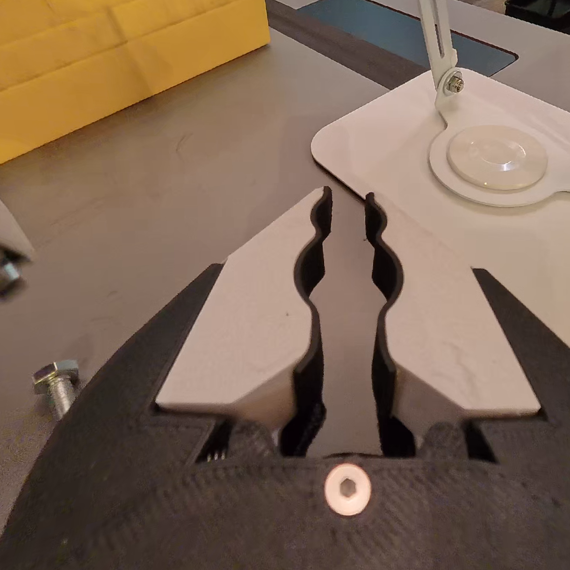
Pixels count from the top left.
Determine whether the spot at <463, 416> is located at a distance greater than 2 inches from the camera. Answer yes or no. yes
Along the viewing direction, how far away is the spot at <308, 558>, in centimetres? about 4.9 centimetres
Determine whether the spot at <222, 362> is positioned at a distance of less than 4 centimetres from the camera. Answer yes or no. no
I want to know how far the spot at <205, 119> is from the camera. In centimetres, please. about 31.5 centimetres
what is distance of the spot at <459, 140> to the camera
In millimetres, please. about 228 millimetres
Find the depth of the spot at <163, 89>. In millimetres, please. about 347 millimetres
